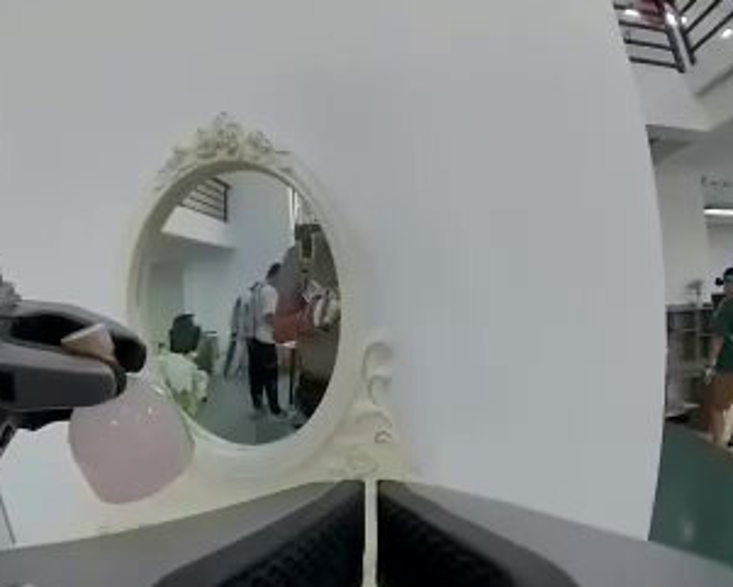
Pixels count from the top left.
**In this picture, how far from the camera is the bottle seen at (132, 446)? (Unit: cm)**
Its depth is about 20.2 centimeters.

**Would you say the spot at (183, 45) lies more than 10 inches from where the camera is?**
yes

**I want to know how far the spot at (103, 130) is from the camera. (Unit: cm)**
Close to 74.7 centimeters.

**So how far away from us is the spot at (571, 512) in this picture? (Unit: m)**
Its depth is about 0.698 meters.

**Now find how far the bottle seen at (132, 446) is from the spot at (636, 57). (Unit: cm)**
I get 345.1 centimeters.

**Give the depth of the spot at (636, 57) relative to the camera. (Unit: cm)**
That's 210.1 centimeters.

